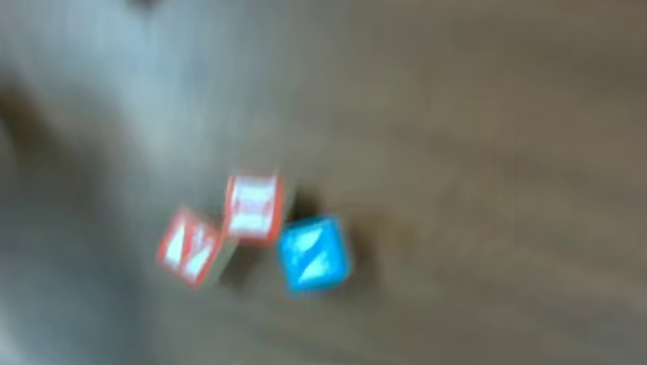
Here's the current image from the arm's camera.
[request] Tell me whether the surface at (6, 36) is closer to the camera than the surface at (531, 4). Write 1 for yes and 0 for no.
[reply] 0
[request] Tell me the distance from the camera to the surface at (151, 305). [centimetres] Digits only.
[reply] 34
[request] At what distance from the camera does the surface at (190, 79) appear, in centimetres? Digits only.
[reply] 34
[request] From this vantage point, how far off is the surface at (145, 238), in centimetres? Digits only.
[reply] 34
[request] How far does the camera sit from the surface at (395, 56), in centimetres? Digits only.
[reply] 32
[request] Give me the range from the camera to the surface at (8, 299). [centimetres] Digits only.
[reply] 36
